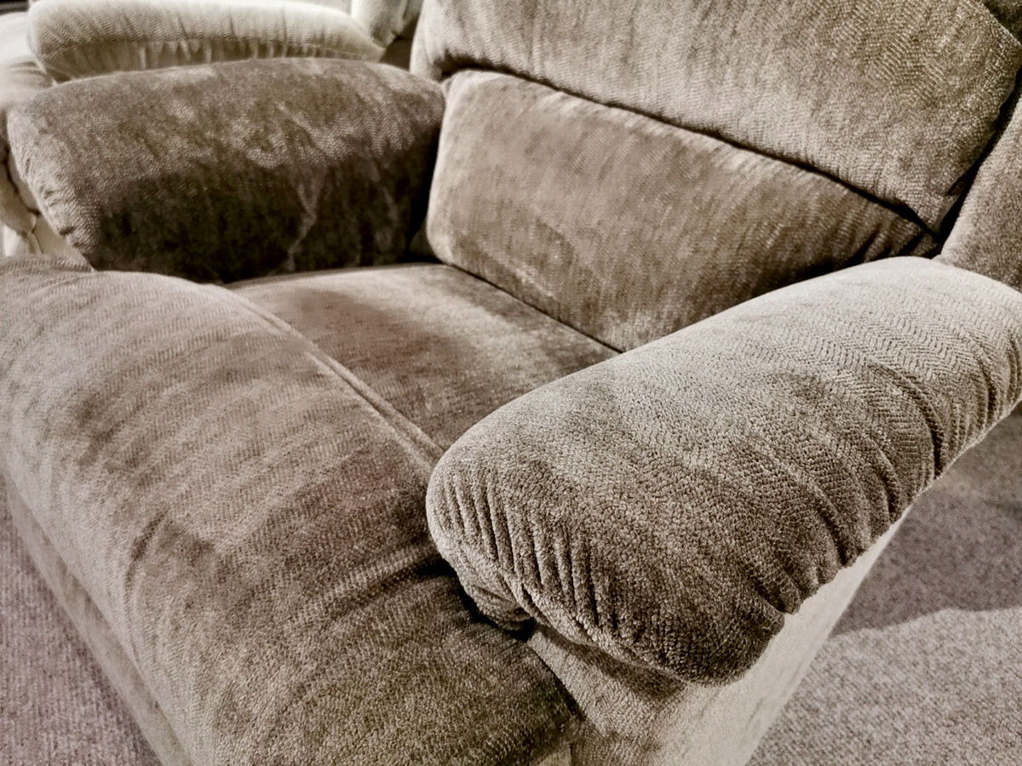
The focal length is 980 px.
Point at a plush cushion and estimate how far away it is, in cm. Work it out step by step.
Location: (632, 214)
Endpoints: (435, 177), (934, 250)
Span in the image = √((934 - 435)² + (250 - 177)²) = 504 px
Real span ≈ 49.2 cm
Depth = focal length × real span / span in the image = 980 × 49.2 / 504 = 95.7 cm
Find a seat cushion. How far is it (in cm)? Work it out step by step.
Location: (428, 337)
Endpoints: (232, 288), (612, 356)
Span in the image = √((612 - 232)² + (356 - 288)²) = 386 px
Real span ≈ 37.1 cm
Depth = focal length × real span / span in the image = 980 × 37.1 / 386 = 94.2 cm
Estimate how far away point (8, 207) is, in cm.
110.8
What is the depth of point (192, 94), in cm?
99.5
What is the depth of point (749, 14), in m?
0.866
